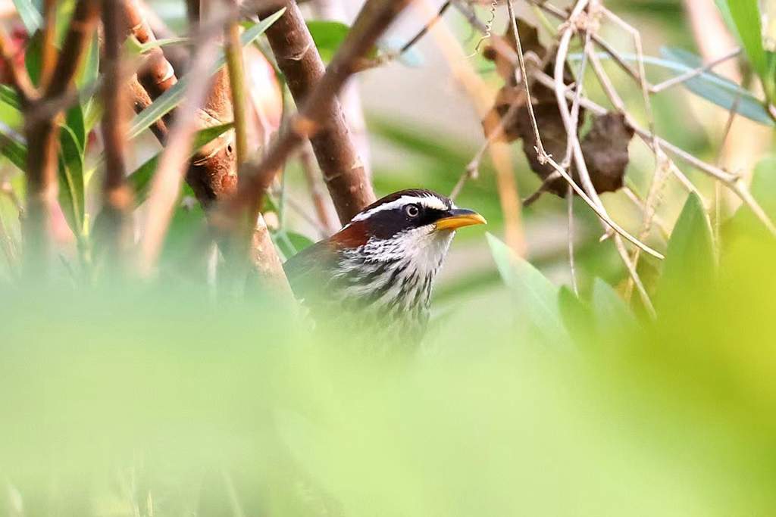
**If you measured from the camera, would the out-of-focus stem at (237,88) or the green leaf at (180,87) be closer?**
The out-of-focus stem

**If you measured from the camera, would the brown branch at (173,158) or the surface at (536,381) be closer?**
The surface at (536,381)

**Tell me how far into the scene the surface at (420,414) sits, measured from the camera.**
Roughly 34.1 cm

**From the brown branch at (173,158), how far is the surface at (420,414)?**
Roughly 13.5 cm

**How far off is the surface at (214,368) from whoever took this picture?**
Roughly 34.2 cm

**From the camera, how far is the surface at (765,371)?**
Roughly 32.7 cm

